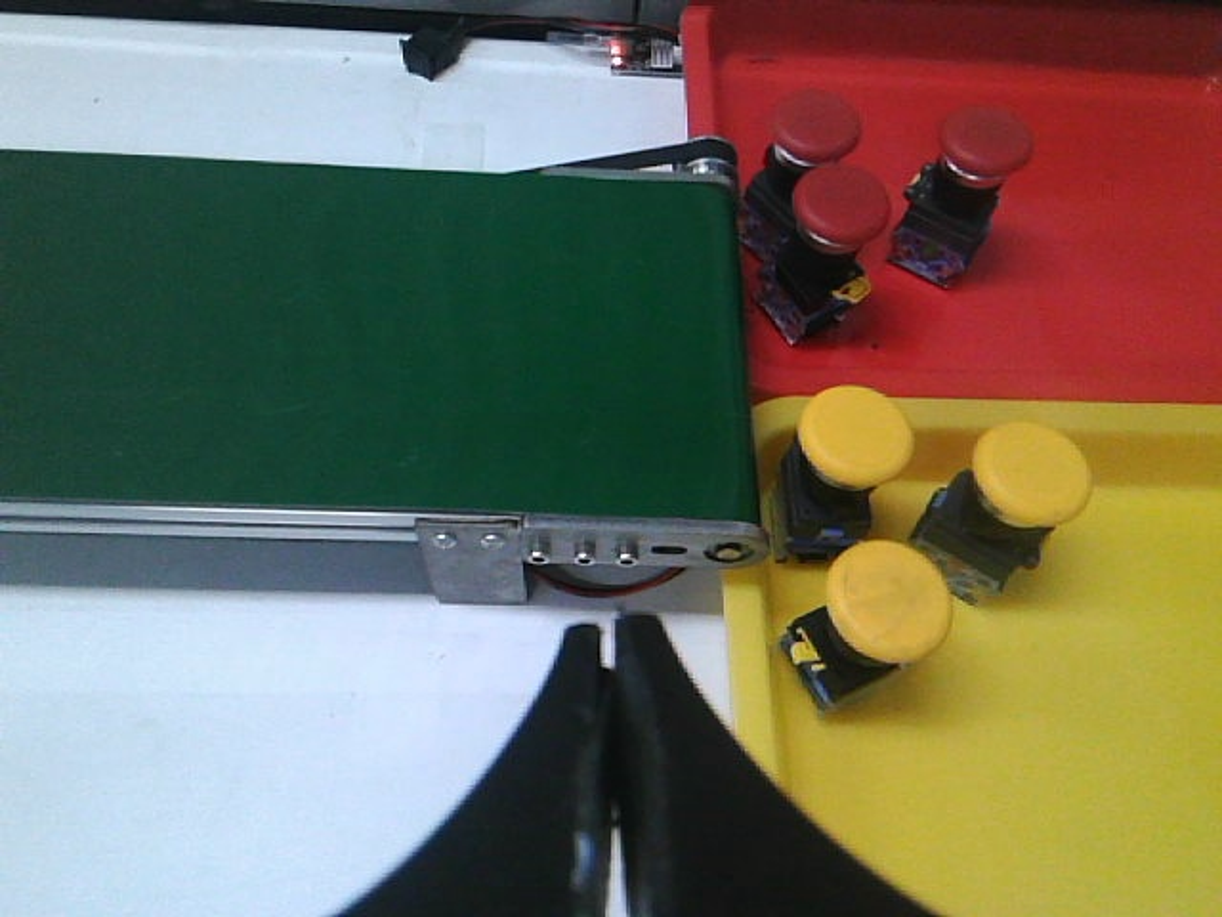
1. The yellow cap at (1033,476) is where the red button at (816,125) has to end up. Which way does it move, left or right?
right
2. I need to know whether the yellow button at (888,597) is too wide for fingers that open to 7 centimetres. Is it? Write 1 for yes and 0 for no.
0
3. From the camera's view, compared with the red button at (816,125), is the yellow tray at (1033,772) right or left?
right
